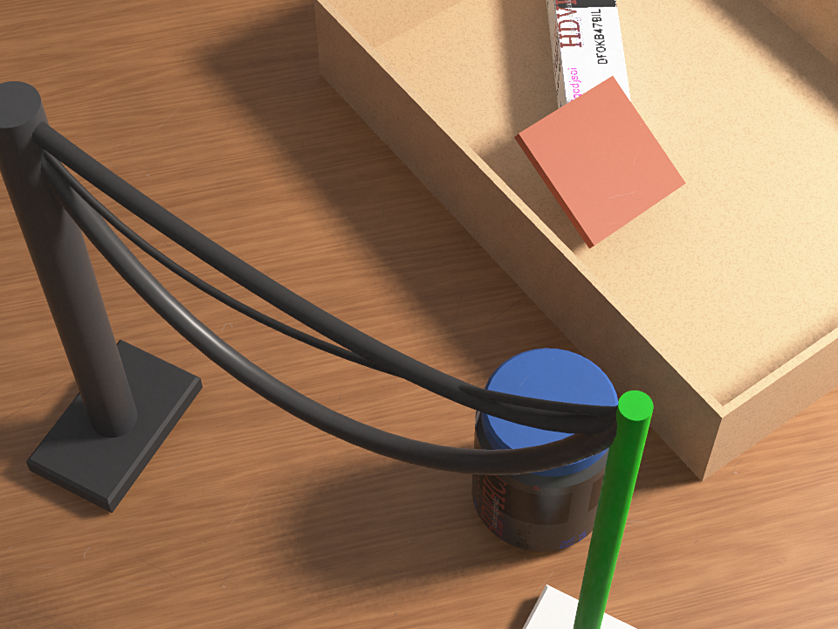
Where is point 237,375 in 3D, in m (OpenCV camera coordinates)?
(-0.091, 0.030, 0.779)

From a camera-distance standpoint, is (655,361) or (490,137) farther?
(490,137)

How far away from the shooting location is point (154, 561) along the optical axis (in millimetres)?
889

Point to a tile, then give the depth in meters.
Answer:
[600,161], 0.981 meters

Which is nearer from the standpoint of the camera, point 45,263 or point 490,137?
point 45,263

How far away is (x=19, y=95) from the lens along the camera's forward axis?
0.696 meters

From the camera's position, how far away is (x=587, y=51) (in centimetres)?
105.1

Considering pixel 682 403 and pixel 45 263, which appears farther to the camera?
pixel 682 403

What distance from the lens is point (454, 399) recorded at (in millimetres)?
686

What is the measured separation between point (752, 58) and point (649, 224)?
16.9 centimetres

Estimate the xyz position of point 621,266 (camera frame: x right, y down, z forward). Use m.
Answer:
(0.130, -0.031, 0.999)

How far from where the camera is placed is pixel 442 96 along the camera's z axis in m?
1.080

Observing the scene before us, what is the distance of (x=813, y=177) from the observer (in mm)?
1039

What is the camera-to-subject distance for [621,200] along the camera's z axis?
0.979 m

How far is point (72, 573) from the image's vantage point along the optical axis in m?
0.885

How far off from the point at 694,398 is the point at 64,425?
36.8 centimetres

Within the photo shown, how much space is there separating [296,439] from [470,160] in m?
0.201

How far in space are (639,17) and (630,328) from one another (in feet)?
1.056
